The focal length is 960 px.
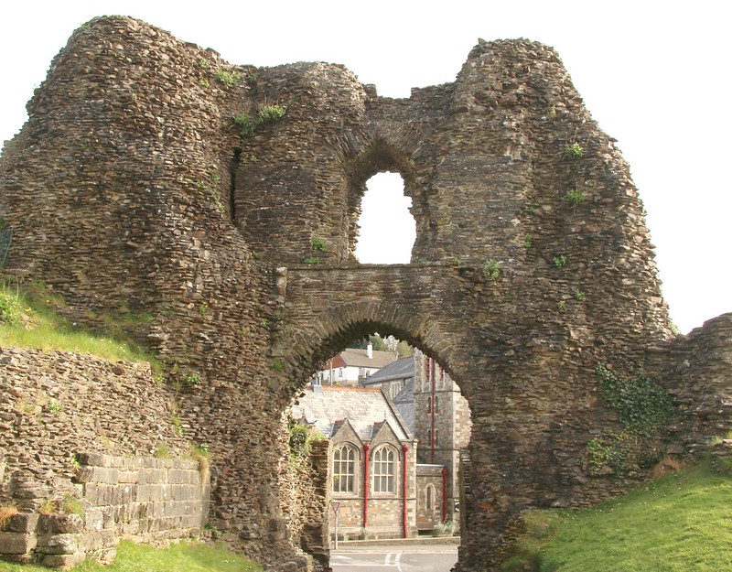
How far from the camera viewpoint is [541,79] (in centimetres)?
2075

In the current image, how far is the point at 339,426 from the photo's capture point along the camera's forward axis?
44.2 m

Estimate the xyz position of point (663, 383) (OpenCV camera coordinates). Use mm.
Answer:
(5749, 1872, 18469)

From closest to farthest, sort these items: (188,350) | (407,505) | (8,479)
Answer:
(8,479), (188,350), (407,505)

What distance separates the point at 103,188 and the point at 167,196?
1251 mm

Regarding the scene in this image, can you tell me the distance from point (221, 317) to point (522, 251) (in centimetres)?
626

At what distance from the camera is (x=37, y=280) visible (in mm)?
18109

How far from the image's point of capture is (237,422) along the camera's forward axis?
59.5ft

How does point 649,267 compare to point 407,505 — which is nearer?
point 649,267

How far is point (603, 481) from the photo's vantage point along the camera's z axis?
58.0 feet

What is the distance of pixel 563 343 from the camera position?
18.6m

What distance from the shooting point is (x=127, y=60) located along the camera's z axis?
19.2 meters

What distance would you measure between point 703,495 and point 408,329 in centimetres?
657

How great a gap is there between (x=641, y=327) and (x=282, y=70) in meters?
9.63

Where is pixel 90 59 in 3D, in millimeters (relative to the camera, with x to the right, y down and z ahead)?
(-5500, -4506, 19078)

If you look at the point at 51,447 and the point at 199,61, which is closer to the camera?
the point at 51,447

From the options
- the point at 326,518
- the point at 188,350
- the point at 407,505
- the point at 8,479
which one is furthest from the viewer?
the point at 407,505

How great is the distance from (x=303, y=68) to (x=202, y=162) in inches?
141

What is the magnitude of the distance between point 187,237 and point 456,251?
5.46 meters

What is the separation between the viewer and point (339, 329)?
1950 cm

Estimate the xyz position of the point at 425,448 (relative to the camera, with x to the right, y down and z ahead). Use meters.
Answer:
(3.22, 8.90, 52.28)

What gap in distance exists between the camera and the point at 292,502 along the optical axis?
70.2 feet
